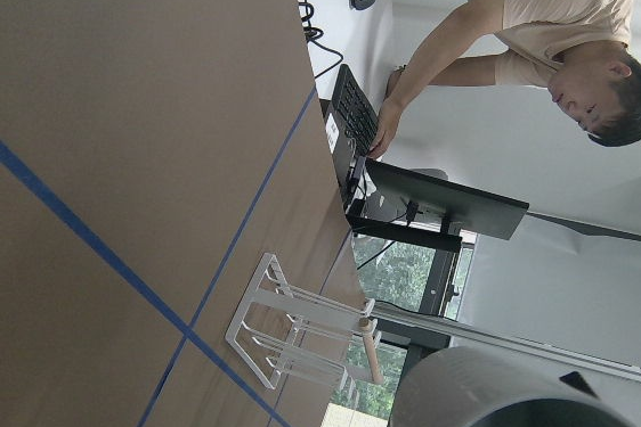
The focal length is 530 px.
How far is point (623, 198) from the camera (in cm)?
265.5
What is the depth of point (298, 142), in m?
0.764
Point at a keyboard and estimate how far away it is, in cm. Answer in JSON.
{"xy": [350, 101], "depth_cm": 122.8}
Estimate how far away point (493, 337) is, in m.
1.343
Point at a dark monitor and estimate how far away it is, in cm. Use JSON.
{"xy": [483, 212], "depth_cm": 108.8}
